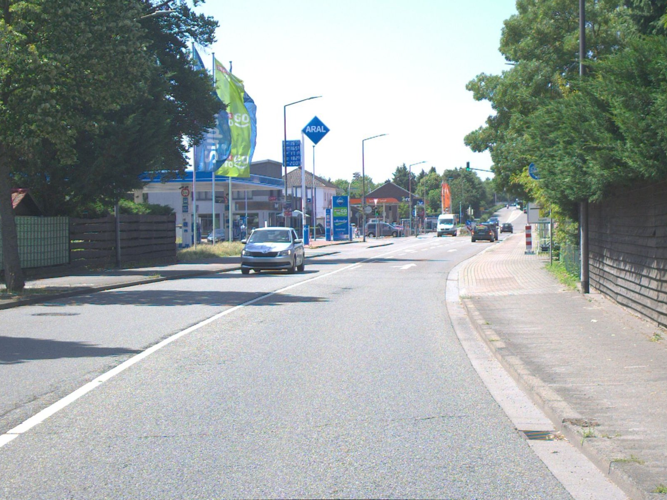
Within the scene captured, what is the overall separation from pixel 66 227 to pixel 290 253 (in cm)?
695

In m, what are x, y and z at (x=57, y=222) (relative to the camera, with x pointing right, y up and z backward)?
(-8.01, 0.80, -41.41)

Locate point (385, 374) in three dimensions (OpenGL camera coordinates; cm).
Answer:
(53, -125, -1442)

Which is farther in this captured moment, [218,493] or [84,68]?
[84,68]

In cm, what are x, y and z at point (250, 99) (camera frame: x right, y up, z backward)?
(-418, 753, -7210)

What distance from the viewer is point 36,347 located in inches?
664

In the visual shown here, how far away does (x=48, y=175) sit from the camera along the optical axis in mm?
41547

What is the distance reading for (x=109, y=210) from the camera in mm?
47496

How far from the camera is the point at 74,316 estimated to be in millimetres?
22479

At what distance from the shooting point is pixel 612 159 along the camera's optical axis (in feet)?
55.0

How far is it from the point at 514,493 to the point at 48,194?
35.4 metres

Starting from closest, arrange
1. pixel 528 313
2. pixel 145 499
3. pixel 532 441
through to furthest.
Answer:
pixel 145 499, pixel 532 441, pixel 528 313

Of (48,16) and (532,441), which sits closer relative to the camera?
(532,441)

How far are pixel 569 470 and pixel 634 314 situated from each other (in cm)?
1349

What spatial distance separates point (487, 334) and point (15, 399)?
955 centimetres

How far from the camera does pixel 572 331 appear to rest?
19.0 m

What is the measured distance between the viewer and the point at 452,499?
7.82 meters

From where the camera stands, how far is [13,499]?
760 cm

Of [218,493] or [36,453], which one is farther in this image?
[36,453]

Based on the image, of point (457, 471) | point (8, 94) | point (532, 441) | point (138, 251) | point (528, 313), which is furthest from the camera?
point (138, 251)

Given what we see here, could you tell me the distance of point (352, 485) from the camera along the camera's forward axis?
8127 mm

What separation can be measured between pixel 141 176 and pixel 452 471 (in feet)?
116

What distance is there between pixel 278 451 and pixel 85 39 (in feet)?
66.7
